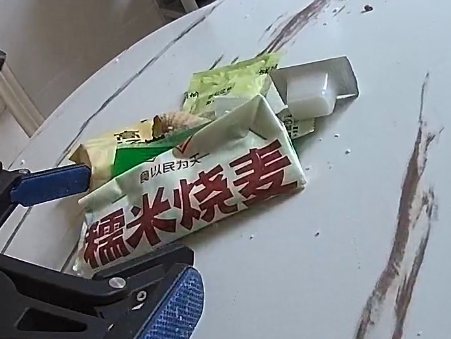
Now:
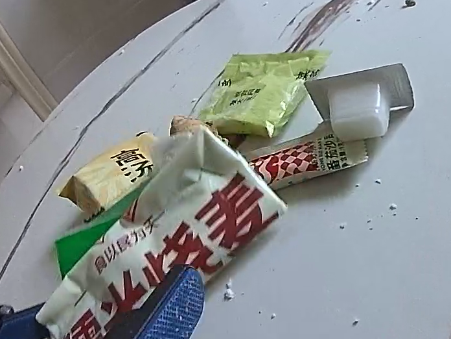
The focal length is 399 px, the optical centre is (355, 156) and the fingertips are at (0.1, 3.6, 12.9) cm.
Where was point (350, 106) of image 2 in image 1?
[302, 90]
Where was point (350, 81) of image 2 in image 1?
[304, 70]
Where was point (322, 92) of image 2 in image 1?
[282, 79]
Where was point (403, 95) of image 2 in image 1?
[348, 84]
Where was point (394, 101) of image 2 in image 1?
[341, 89]
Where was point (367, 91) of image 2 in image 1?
[317, 78]
